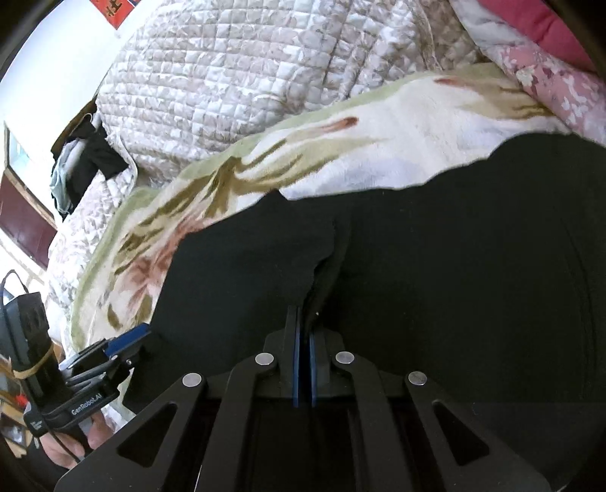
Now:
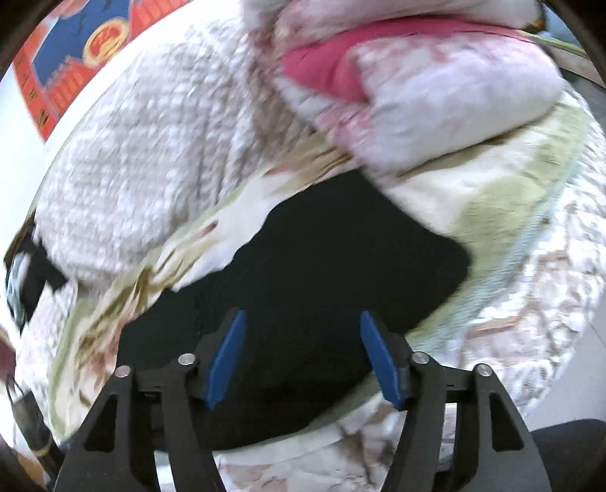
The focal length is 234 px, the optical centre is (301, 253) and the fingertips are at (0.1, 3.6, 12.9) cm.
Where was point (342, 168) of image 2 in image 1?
[551, 124]
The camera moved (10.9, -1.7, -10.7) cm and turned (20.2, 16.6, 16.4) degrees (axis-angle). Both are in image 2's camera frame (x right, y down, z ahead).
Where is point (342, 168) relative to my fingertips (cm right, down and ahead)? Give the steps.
Match in image 1: (551, 124)
Lens distortion: too large to triangulate
Estimated depth: about 32.0 cm
Right of the camera: about 6.0 cm
Down from the camera: about -12.4 cm
Offset = (right, down, depth) - fingertips = (6.0, -12.4, 32.0) - (0.1, 3.6, 12.9) = (5.9, -16.0, 19.1) cm
Would closing now pinch that exact spot? no
